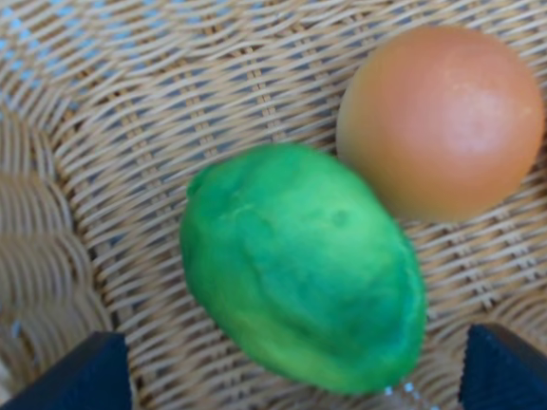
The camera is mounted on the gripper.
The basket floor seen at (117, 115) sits 211 mm from the camera.
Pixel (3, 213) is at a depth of 172 mm.
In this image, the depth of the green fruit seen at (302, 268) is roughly 143 mm.
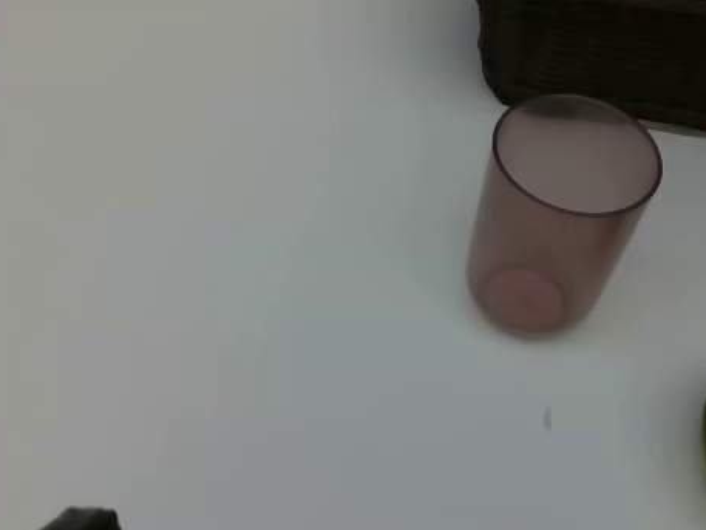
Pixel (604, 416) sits 406 mm from the camera.
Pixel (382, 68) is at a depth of 539 mm.
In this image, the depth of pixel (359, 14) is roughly 566 mm.
